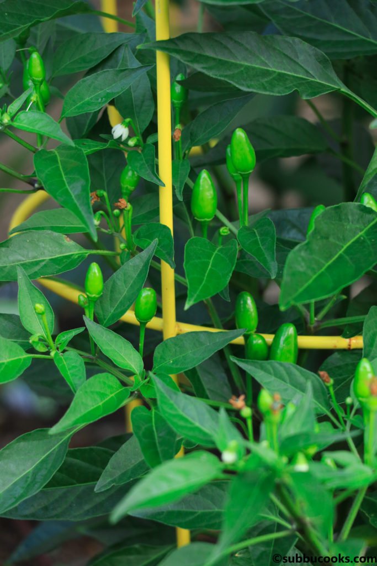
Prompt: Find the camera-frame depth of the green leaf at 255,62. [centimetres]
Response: 40 cm

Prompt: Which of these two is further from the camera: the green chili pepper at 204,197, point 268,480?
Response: the green chili pepper at 204,197

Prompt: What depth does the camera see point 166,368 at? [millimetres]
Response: 377 mm

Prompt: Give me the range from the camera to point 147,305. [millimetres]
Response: 395 mm

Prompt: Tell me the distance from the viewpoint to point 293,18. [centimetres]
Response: 44 cm

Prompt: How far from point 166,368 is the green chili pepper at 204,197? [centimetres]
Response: 8 cm

